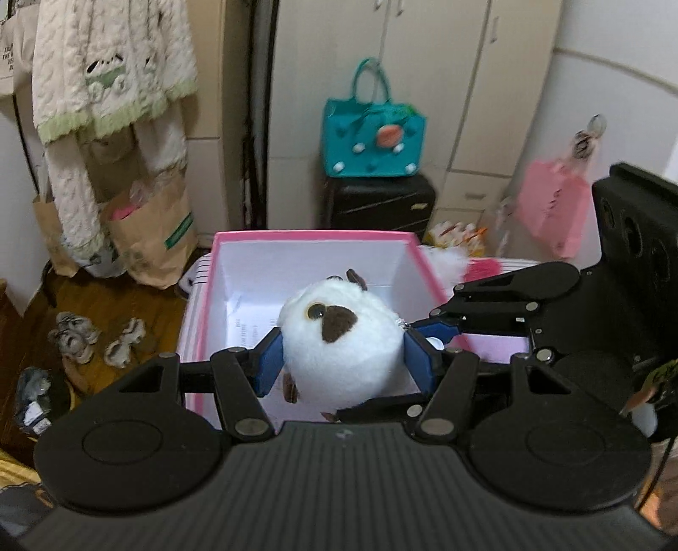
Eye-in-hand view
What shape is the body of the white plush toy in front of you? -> Round, like a ball
Estimate the camera's range to the spot near column 339, row 339. -> approximately 13.6 centimeters
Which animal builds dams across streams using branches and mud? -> A beaver
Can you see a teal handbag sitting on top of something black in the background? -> Yes, a teal handbag is resting on a black case.
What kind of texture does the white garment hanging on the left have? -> A cable-knit texture
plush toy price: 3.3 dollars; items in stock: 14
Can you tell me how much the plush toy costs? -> 3.3 dollars
